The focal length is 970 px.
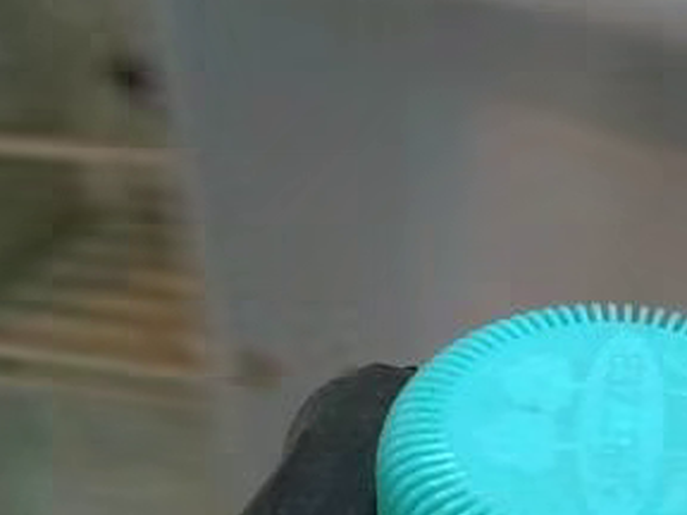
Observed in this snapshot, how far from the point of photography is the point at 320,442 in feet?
0.240

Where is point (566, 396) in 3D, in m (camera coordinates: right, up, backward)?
(0.016, -0.010, -0.066)

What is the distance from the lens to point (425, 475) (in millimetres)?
62

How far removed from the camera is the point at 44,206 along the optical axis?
34.77 inches

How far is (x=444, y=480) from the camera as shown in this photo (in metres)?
0.061

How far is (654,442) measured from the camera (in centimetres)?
6.1

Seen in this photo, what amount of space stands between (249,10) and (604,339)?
19.9 cm

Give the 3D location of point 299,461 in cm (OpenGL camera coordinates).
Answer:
(-0.3, -1.5, -7.2)

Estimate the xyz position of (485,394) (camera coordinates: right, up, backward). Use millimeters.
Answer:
(10, -10, -67)

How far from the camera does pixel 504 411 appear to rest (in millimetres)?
65

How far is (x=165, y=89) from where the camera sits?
268mm

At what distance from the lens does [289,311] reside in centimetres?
30.8

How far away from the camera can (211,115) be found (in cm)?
27.3
